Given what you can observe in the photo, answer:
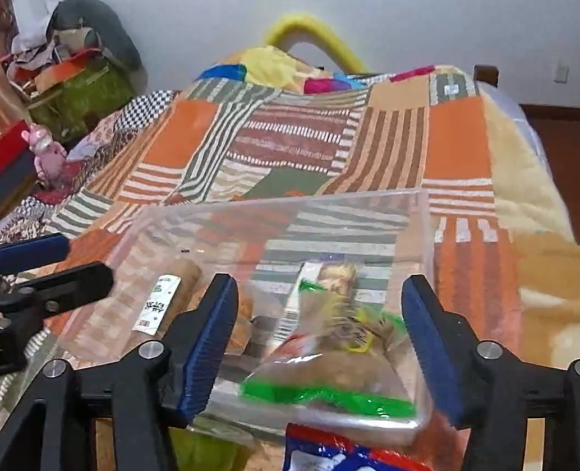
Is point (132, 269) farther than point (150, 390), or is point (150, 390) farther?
point (132, 269)

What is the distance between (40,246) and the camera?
0.575 ft

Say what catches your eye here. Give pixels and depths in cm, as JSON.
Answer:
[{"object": "striped patchwork blanket", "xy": [305, 141], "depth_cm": 56.1}, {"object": "bed", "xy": [541, 186], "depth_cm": 37.4}]

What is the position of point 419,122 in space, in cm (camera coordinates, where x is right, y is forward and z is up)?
(21.8, 53.3, 18.8)

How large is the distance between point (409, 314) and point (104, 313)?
1.048ft

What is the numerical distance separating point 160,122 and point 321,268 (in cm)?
60.3

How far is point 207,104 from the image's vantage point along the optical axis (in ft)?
2.28

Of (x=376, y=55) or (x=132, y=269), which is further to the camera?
(x=376, y=55)

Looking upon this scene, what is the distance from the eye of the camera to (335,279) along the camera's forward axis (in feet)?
0.85

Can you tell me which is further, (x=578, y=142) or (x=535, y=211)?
(x=578, y=142)

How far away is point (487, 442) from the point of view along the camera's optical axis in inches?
1.93

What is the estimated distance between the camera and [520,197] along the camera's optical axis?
37.5 centimetres

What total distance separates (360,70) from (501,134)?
1146 millimetres

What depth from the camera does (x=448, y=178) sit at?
1.447ft

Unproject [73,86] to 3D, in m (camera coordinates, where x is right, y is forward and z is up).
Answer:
(-1.041, 1.290, 0.662)

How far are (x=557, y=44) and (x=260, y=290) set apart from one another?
5.628 ft

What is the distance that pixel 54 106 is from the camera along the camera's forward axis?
1.33 m

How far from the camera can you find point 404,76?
0.62 m
